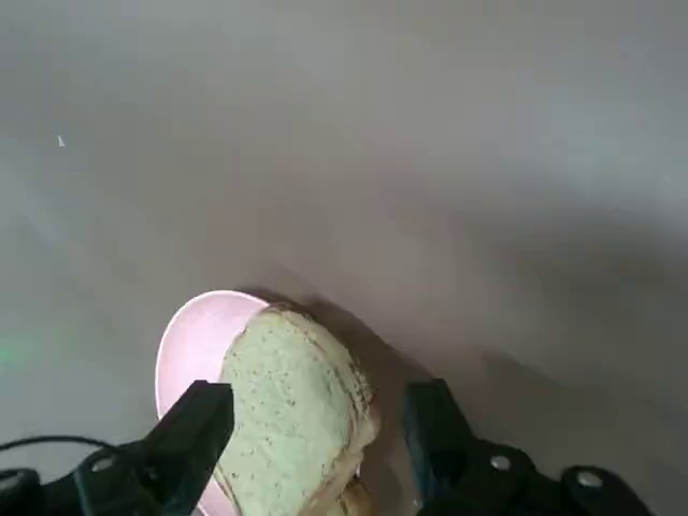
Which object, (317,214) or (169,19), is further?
(169,19)

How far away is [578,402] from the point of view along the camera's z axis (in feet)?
0.679

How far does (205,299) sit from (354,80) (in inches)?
7.30

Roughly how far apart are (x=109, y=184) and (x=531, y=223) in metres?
0.388

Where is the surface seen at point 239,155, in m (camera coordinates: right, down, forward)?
(-0.081, -0.081, 0.312)

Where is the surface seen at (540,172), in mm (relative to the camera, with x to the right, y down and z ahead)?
(96, -45, 206)

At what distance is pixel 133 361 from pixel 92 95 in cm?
26.9

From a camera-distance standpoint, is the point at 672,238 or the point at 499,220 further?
the point at 499,220

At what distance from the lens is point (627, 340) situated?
0.194 m

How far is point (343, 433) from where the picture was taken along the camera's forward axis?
0.699 ft

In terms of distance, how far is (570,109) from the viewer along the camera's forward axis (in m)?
0.197

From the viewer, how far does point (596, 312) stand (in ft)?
0.654

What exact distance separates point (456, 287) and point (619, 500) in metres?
0.159

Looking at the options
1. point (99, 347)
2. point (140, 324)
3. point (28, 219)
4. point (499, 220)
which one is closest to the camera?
point (499, 220)

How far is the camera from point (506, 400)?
226mm

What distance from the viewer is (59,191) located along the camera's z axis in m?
0.461

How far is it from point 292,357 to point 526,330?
12.7 centimetres

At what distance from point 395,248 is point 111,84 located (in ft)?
1.080

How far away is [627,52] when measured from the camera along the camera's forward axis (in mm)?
183

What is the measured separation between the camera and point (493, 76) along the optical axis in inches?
8.39

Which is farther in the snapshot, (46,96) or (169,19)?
(46,96)

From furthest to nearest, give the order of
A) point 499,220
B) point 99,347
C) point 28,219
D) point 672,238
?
point 28,219 → point 99,347 → point 499,220 → point 672,238

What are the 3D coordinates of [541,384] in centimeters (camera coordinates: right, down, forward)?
(10.1, 6.4, 21.5)
